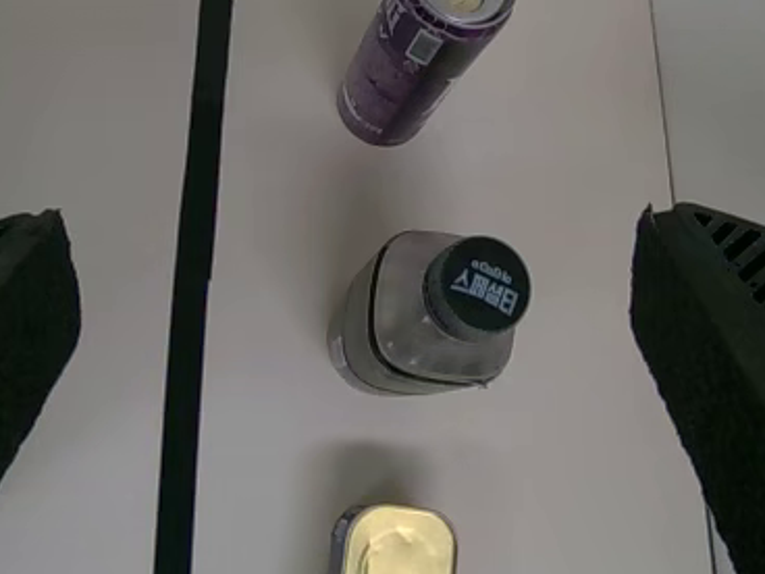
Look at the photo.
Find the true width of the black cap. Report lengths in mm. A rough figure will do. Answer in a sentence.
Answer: It's about 41 mm across.
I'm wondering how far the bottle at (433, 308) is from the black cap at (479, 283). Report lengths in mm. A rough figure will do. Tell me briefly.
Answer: Roughly 20 mm in a straight line.
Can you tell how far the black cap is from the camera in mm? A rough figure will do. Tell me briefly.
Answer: Approximately 318 mm.
